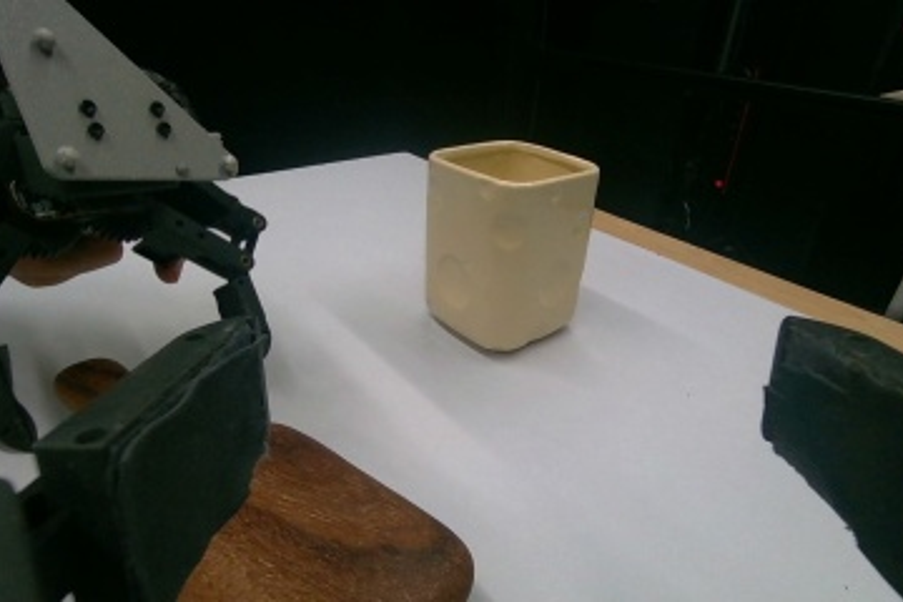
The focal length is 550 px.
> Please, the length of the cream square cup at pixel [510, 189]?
0.136 meters
